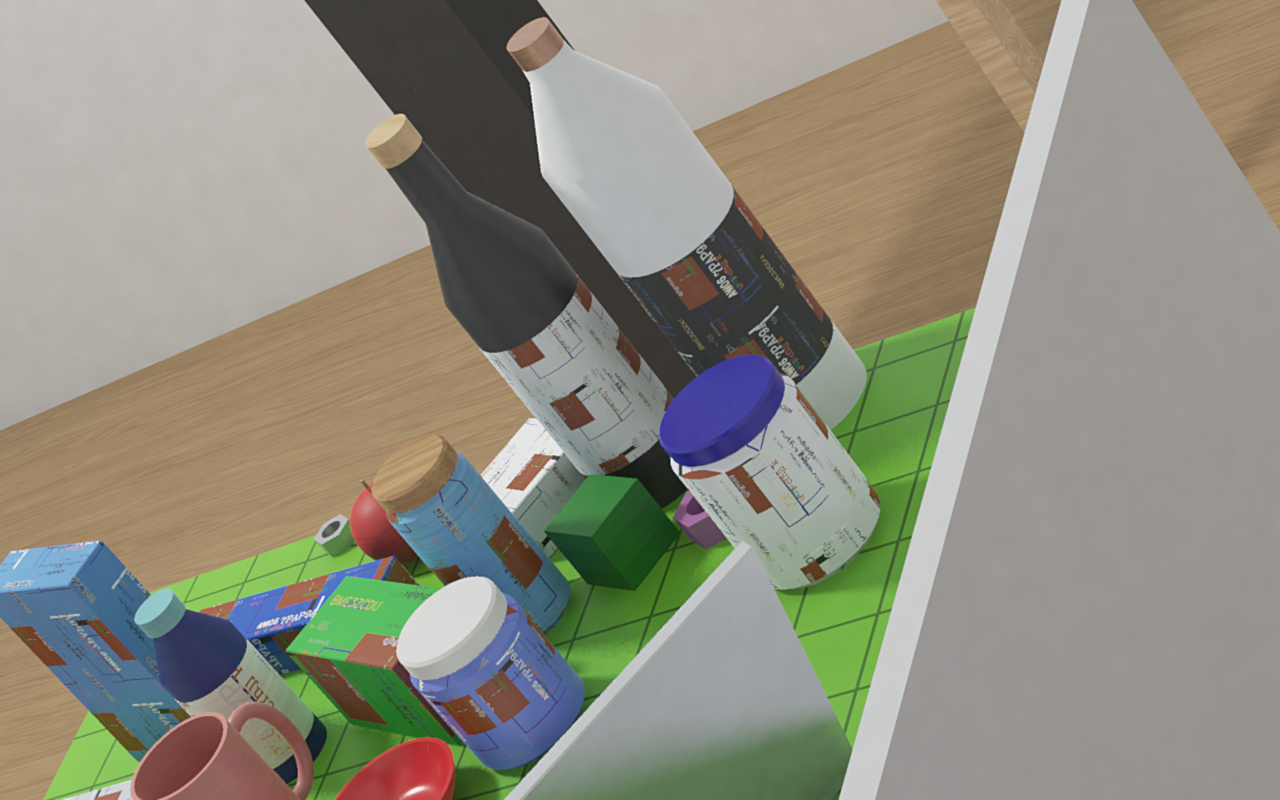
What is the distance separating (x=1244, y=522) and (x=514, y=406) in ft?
8.767

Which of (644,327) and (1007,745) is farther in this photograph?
(644,327)

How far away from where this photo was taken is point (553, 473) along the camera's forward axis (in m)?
2.123

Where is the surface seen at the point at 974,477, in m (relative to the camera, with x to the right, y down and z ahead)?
(0.159, 0.037, 1.565)

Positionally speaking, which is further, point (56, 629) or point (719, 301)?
point (56, 629)

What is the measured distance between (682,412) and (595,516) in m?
0.143

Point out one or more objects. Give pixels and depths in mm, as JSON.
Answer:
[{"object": "nut", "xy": [335, 536], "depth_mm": 2294}, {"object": "box", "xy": [91, 636], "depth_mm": 2139}]

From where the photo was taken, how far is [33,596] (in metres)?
2.135

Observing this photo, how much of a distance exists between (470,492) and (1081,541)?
494 mm

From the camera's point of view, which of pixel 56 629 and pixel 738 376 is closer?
pixel 738 376

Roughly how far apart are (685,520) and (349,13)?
1.544 m

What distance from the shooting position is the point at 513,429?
14.375 feet

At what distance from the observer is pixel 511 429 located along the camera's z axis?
14.386 feet

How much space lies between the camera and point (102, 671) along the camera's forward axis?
2169 millimetres

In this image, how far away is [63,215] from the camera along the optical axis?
5103 mm

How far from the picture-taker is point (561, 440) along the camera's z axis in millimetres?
2075

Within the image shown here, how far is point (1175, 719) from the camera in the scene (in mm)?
1666

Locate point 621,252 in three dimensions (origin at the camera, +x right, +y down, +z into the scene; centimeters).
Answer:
(-1.1, -8.8, 197.8)
